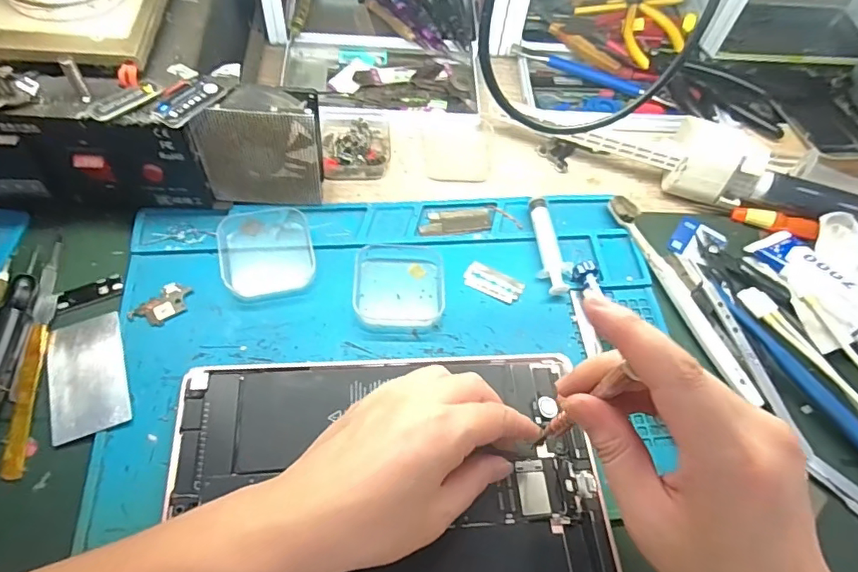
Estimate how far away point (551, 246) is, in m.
0.37
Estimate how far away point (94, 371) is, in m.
0.32
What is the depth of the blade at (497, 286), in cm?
37.1
